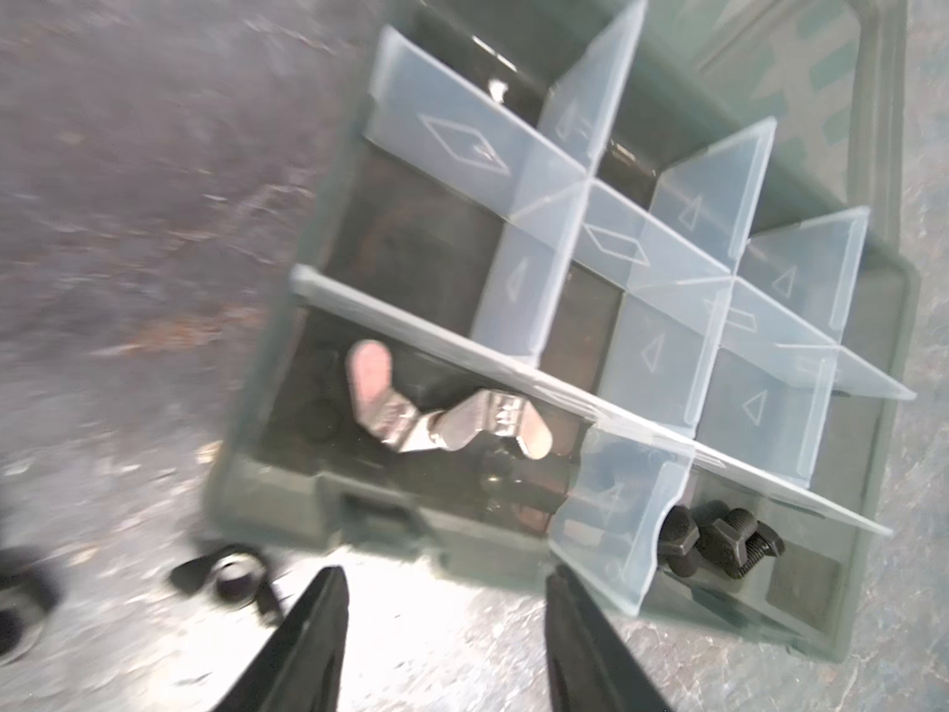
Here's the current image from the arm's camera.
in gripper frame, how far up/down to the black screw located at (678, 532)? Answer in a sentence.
In the end effector's frame, the vertical correction needed to align with the black screw located at (678, 532) is 8.1 centimetres down.

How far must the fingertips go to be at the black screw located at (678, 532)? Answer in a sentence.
The separation between the fingertips and the black screw located at (678, 532) measures 17.1 centimetres.

